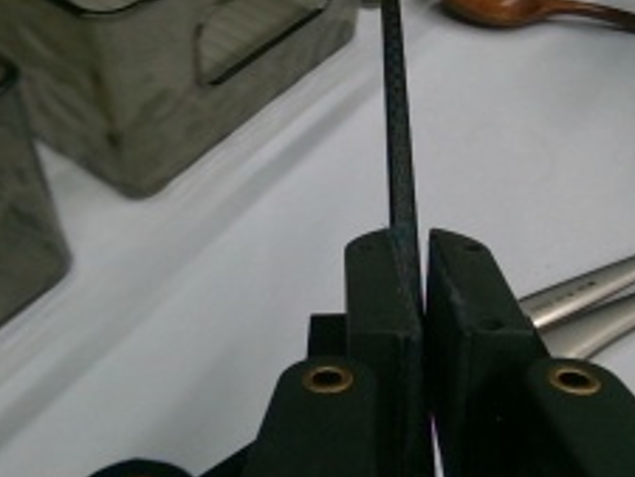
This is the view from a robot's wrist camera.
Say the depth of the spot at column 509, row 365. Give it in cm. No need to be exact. 7 cm
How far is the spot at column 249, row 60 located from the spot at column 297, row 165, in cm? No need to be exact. 4 cm
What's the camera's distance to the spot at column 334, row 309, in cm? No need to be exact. 21 cm
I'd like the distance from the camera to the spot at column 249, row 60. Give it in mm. 240 mm
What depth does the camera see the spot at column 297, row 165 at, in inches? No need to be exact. 10 in
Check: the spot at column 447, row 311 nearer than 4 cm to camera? No
